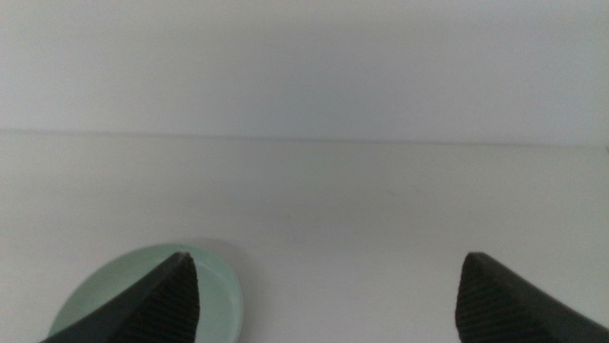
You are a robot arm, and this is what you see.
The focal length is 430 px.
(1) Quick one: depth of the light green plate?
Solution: About 446 mm.
